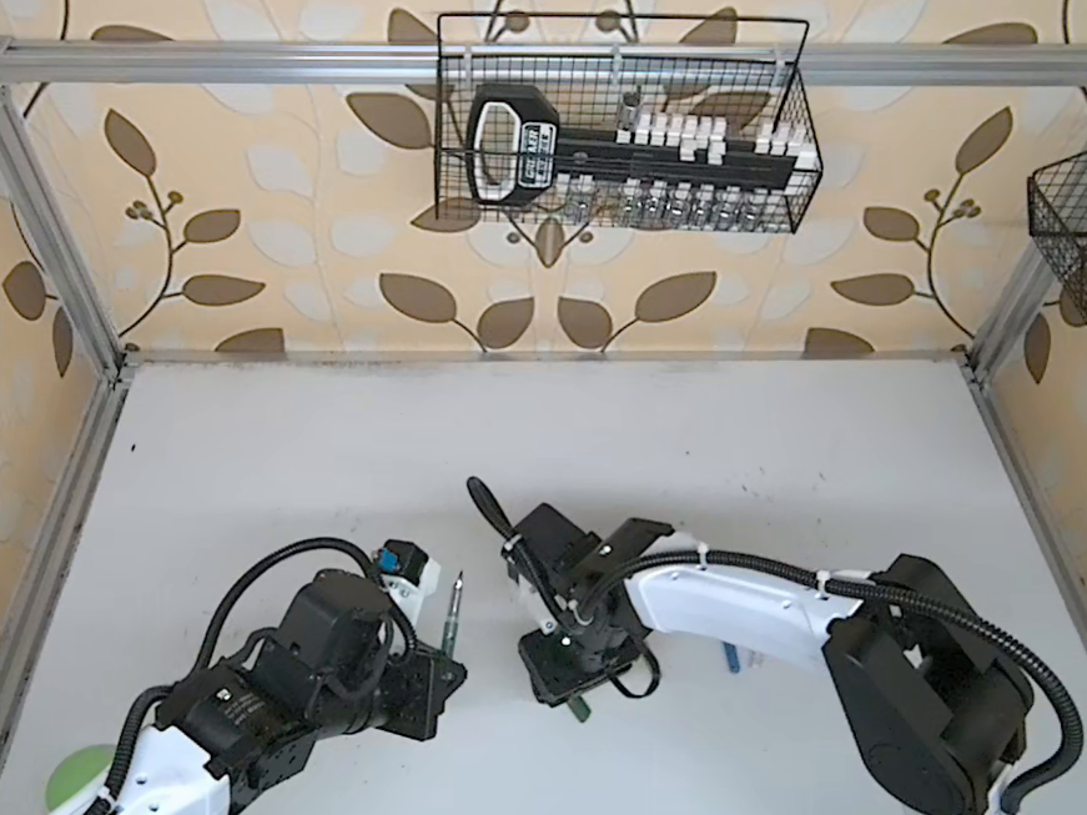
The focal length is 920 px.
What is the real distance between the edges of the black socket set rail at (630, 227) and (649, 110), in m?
0.112
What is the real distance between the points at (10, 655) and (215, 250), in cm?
52.3
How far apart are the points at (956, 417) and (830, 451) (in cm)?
18.7
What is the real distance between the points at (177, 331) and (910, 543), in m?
0.958
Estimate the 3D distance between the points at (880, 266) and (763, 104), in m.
0.295
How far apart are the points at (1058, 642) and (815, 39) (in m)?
0.672
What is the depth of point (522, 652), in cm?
84.7
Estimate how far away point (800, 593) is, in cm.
57.0
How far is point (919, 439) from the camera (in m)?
1.137
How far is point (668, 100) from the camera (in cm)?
97.1
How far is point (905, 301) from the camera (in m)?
1.187
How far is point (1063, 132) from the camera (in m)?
0.999
